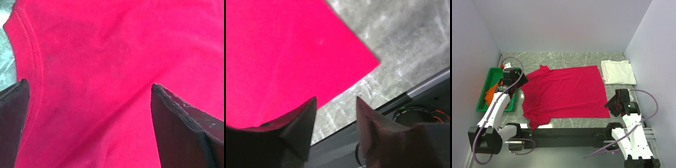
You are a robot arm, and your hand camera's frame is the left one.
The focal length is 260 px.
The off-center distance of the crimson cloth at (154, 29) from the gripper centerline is 0.07 m right.
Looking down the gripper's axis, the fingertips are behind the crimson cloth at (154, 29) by 0.16 m.
